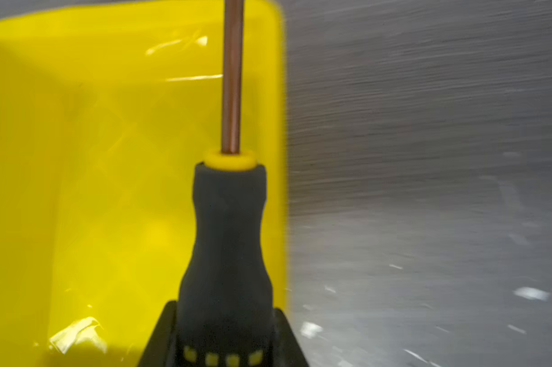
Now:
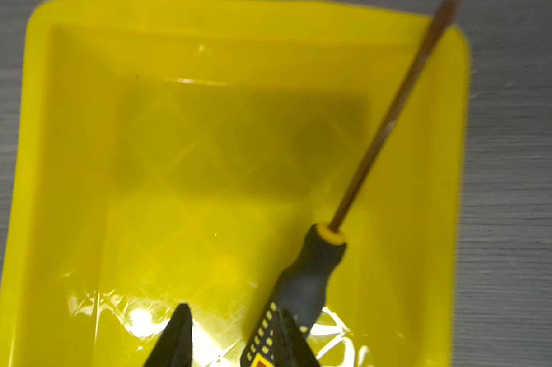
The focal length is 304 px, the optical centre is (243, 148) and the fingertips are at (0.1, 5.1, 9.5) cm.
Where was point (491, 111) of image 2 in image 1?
[413, 64]
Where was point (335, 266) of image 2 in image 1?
[262, 205]
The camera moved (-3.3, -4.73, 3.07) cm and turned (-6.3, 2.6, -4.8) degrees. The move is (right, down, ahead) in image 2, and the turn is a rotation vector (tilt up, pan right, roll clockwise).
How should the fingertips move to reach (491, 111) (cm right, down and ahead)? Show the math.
Match in image 1: (413, 64)
Lens distortion: small
Without the rotation = (413, 64) rotated by (6.3, -2.6, 4.8) degrees = (409, 44)
Parallax in x = 409 − 491 = -82 px
Pixels from centre = 409 − 243 = 166 px
Depth = (focal length × move right − pixels from centre × move ahead) / parallax = (304 × (-3.3) − 166 × 3.07) / (-82) = (-1003.2 − 509.62) / (-82) = -1512.82 / (-82) = 18.4 cm
Right of the camera ≈ 15.1 cm
Down from the camera ≈ -2.1 cm
Offset = (right, down, depth) − fingertips = (15.1, -2.1, 18.4) − (0.1, 5.1, 9.5) = (15.0, -7.2, 8.9) cm
Between the fingers? no
